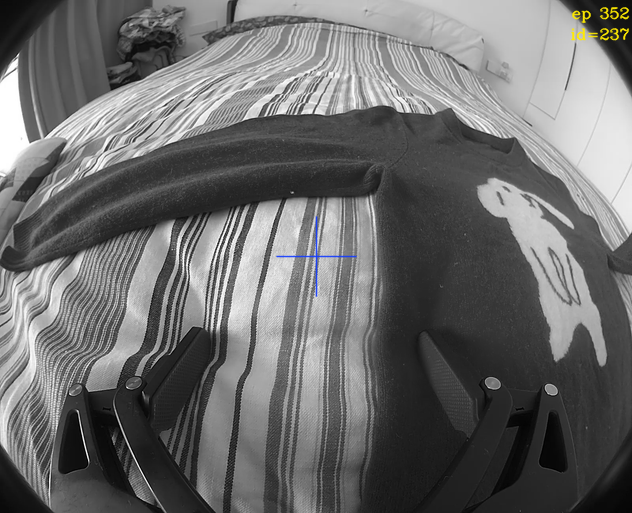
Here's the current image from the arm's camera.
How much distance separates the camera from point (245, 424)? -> 70 millimetres
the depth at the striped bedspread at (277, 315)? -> 93 millimetres
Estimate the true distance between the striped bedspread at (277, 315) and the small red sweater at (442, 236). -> 101 millimetres
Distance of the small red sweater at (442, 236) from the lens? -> 125 millimetres
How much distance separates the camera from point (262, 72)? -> 451 millimetres
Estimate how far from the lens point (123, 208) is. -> 110 millimetres
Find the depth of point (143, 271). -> 96 millimetres
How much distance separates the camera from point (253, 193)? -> 128 millimetres
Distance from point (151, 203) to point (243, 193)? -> 56 millimetres
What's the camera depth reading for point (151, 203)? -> 114 millimetres
